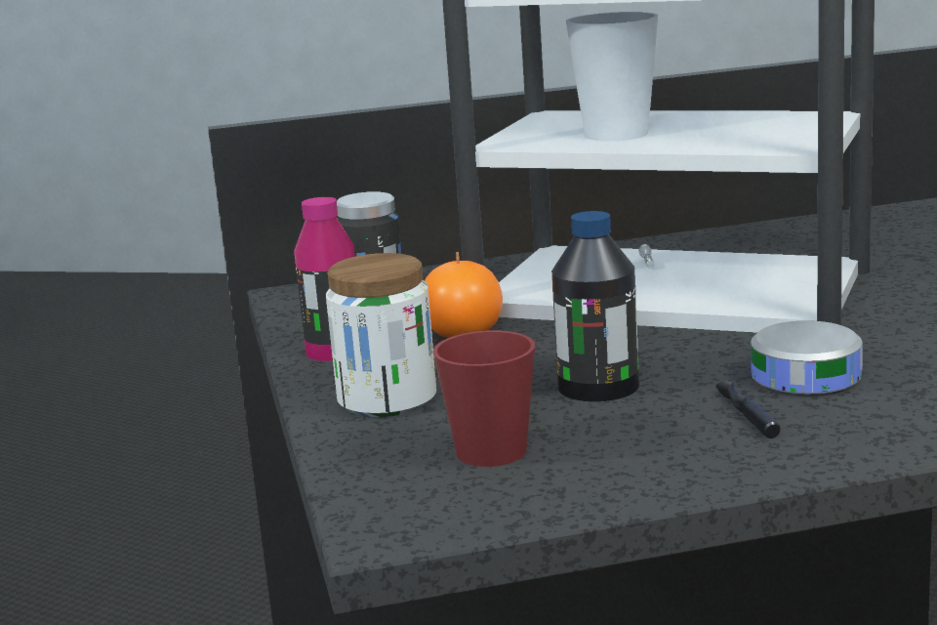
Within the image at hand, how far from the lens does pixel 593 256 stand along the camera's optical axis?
1090 mm

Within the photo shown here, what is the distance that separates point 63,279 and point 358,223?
3.834 metres

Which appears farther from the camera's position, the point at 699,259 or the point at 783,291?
the point at 699,259

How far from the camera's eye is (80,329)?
174.02 inches

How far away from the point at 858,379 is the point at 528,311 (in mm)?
329

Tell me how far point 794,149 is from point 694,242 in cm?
32.6

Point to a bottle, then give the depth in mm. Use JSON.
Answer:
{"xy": [594, 314], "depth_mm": 1093}

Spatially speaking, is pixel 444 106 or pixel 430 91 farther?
pixel 430 91

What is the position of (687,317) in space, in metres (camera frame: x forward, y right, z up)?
(1.259, 0.193, -0.005)

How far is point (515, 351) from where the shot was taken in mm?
1038

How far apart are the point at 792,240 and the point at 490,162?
0.390 meters

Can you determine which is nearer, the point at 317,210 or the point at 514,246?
the point at 317,210

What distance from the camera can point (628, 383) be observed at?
1119mm

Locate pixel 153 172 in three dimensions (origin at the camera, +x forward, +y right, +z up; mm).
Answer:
(4848, -1068, 475)

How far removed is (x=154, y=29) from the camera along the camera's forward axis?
4.678 m

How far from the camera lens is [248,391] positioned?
1757 millimetres

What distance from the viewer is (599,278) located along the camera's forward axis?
1.085m

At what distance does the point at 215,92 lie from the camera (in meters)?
4.693
